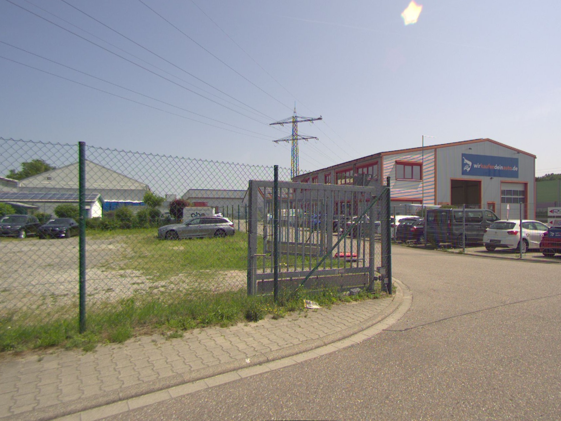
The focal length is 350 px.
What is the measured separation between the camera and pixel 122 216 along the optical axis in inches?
1256

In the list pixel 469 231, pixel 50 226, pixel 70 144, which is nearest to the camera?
pixel 70 144

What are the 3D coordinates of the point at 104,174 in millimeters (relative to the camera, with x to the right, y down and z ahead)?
(-32264, -6370, 65811)

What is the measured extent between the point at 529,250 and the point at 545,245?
126cm

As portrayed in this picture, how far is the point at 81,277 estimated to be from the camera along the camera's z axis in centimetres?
938

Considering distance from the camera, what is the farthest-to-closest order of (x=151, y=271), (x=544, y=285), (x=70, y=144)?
(x=151, y=271) → (x=544, y=285) → (x=70, y=144)

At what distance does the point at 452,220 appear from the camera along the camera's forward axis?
1562cm

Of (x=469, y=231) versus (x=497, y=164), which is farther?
(x=497, y=164)

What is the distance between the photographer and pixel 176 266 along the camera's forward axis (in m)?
11.0

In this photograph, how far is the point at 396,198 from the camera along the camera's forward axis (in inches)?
1211

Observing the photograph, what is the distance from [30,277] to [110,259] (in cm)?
360

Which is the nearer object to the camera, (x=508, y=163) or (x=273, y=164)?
(x=273, y=164)

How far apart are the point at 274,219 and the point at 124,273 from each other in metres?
6.73

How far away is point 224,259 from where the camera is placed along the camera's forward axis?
11887 mm

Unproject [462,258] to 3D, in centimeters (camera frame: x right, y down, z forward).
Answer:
(634, 162, 1165)

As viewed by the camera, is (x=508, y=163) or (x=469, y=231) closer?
(x=469, y=231)

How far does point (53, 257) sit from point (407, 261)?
12.6m

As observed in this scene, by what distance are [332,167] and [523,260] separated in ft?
92.7

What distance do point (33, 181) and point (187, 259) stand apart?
209 ft

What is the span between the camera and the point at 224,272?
32.1 ft

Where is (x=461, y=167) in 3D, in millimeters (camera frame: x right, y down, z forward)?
(18028, -4139, 33248)

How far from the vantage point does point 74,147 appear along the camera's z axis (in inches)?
154

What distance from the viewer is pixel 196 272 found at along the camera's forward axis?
9676 mm
